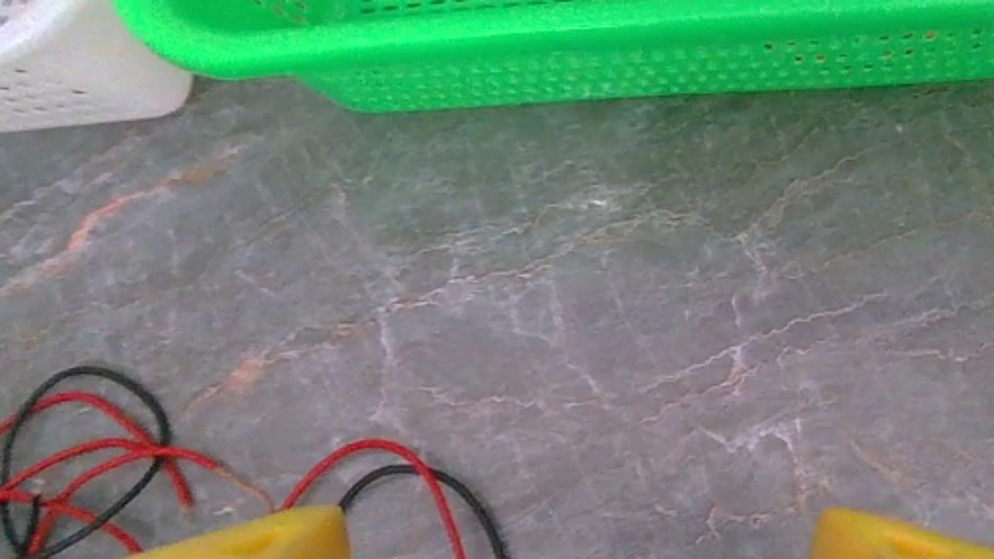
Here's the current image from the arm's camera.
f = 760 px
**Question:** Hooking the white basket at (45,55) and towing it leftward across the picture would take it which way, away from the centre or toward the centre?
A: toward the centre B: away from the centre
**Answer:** B: away from the centre

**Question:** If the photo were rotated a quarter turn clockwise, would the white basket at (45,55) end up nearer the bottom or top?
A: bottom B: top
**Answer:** B: top

